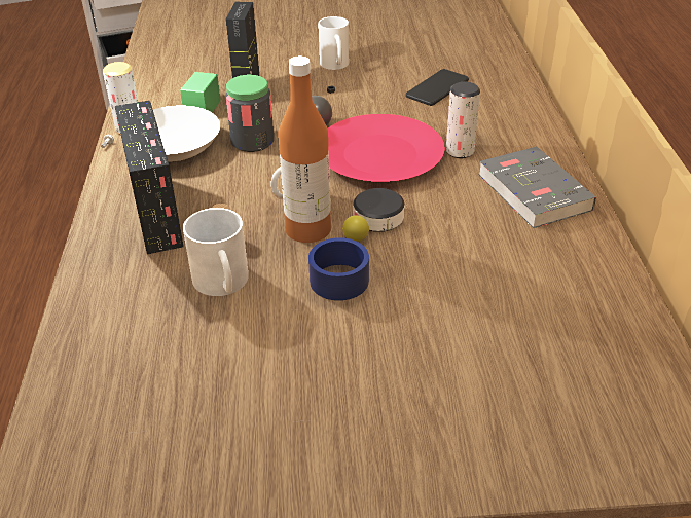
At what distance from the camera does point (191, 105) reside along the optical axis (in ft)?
5.33

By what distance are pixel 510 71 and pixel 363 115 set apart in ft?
1.30

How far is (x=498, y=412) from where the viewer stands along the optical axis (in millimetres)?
1048

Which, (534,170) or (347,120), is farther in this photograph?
(347,120)

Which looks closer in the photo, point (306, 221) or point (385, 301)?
point (385, 301)

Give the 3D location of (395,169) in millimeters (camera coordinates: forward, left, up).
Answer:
(1484, -91, 164)

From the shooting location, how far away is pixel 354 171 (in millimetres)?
1472

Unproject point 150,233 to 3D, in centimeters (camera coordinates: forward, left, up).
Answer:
(128.6, 30.7, 4.0)

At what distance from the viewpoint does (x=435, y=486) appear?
0.96 metres

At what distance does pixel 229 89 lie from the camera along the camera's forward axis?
147.5 cm

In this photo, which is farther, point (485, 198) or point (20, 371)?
point (20, 371)

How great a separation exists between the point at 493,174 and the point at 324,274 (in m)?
0.41

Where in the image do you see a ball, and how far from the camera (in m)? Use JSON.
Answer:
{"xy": [356, 228], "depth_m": 1.297}

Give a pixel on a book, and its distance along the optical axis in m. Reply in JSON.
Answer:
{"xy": [537, 187], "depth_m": 1.389}

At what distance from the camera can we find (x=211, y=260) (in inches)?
46.65

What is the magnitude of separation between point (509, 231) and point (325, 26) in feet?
2.38

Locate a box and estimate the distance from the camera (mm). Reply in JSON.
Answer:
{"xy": [149, 177], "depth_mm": 1224}

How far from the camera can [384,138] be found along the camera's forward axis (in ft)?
5.14

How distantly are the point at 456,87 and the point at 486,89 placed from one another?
0.30m

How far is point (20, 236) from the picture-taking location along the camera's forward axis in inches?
106.96
